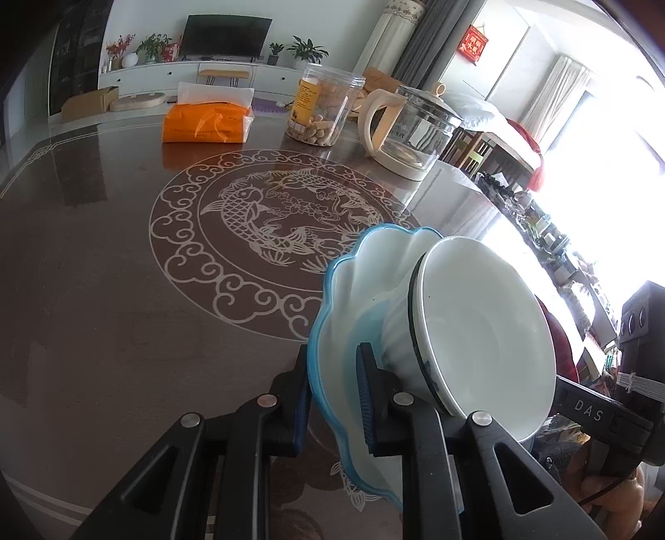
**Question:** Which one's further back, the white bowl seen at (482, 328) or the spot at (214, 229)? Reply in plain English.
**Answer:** Between the spot at (214, 229) and the white bowl seen at (482, 328), the one that lies farther from the camera is the spot at (214, 229).

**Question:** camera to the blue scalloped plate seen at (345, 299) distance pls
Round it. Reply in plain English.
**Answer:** In this image, the depth of the blue scalloped plate seen at (345, 299) is roughly 13 cm.

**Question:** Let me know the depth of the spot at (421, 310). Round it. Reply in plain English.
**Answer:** From where the picture was taken, the spot at (421, 310) is about 9 cm away.

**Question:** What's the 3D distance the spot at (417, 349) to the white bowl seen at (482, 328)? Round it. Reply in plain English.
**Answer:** The 3D distance between the spot at (417, 349) and the white bowl seen at (482, 328) comes to 8 cm.

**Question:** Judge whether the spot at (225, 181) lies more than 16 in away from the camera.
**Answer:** no

